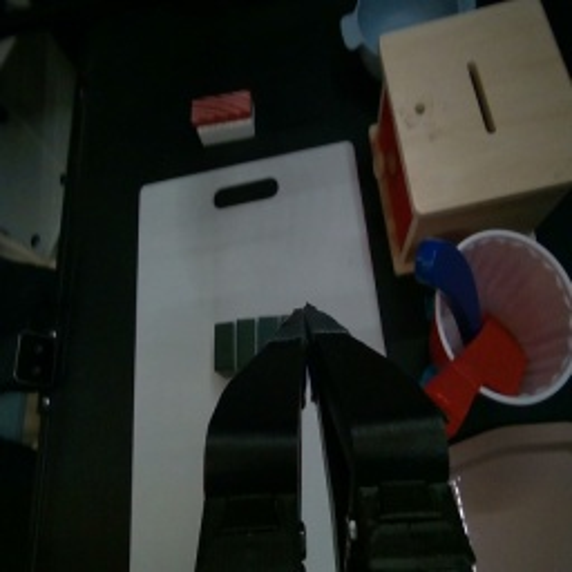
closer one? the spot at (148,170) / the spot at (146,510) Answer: spot at (146,510)
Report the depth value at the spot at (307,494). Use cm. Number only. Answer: 34
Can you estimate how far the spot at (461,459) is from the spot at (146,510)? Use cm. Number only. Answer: 31
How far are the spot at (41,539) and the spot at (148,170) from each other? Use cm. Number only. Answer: 33
